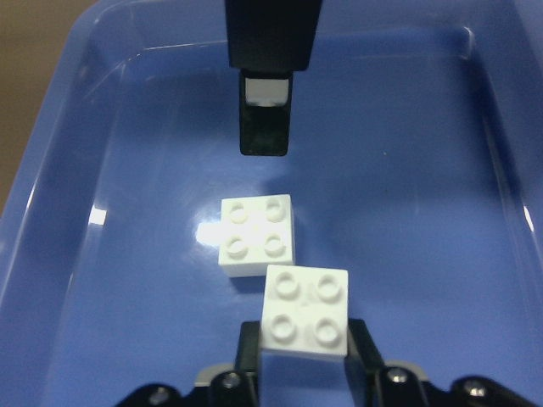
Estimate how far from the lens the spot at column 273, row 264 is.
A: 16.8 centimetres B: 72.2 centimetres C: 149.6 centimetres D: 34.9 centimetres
A
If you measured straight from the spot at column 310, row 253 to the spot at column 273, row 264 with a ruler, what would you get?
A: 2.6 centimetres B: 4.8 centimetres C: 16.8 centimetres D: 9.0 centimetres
A
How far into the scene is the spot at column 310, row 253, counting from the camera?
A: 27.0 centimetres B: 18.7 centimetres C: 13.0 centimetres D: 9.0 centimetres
B
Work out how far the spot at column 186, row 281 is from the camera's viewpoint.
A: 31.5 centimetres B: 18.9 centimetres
B
